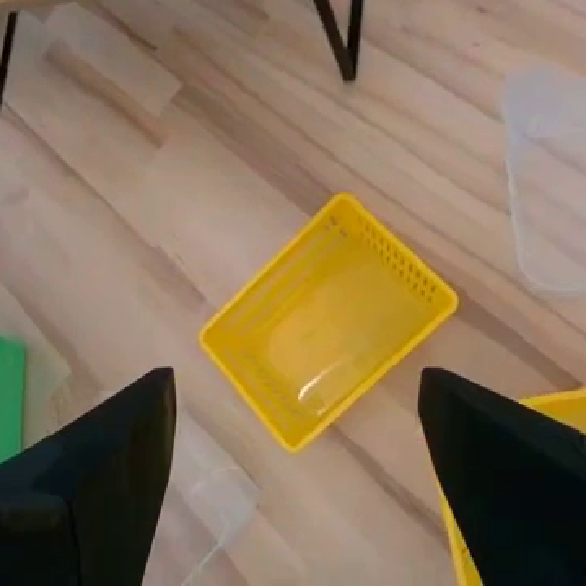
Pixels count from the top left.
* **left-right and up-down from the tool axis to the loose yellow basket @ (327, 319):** right 0.05 m, down 0.11 m
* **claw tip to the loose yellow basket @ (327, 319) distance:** 0.31 m
